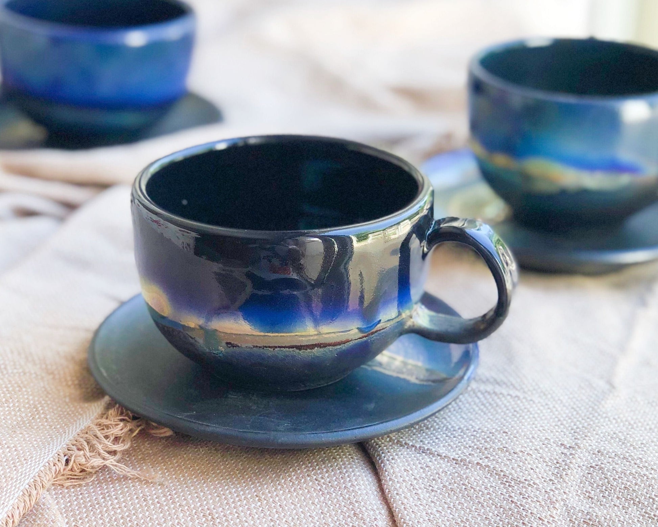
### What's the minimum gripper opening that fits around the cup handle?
about 3.3 centimetres

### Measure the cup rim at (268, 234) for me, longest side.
about 10.1 centimetres

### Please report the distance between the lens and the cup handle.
about 42.0 centimetres

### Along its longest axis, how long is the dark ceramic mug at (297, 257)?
about 12.7 centimetres

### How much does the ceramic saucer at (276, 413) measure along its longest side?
about 12.5 centimetres

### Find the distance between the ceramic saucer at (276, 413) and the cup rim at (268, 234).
about 6.5 centimetres

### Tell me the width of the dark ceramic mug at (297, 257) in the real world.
about 8.5 centimetres

